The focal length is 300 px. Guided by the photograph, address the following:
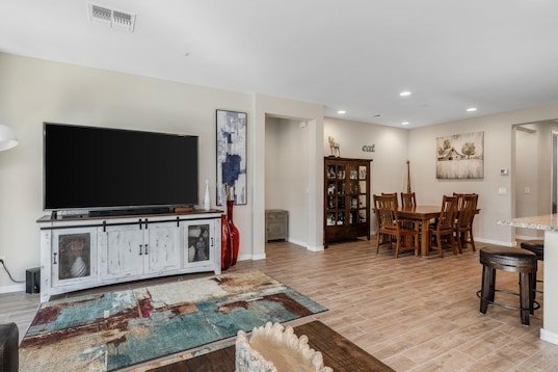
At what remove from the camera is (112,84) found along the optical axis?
3785 millimetres

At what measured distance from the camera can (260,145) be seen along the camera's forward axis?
474 centimetres

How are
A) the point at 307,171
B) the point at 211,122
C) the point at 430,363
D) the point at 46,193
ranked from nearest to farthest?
the point at 430,363 < the point at 46,193 < the point at 211,122 < the point at 307,171

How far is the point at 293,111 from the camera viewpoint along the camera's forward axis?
16.6 feet

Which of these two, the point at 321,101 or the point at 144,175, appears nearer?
the point at 144,175

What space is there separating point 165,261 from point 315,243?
266 centimetres

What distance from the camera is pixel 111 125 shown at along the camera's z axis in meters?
3.80

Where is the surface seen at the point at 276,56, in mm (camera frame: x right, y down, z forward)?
(-25, -1428, 3319)

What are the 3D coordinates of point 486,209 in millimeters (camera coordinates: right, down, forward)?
(4227, 480, 6126)

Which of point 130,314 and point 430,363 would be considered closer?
point 430,363

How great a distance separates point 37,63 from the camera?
340 centimetres

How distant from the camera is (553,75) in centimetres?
383

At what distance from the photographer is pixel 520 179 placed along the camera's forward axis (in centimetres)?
657

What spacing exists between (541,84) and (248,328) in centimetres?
496

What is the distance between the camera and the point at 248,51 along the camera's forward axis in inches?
126

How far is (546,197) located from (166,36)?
308 inches

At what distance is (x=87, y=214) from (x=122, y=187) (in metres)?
0.47

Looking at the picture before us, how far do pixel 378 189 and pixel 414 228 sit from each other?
2.06m

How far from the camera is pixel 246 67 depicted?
143 inches

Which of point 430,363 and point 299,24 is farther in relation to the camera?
point 299,24

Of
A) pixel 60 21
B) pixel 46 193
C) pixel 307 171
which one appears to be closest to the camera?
pixel 60 21

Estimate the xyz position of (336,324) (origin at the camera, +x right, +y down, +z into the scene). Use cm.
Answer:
(49, 120, 256)

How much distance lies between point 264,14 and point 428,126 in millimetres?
5983
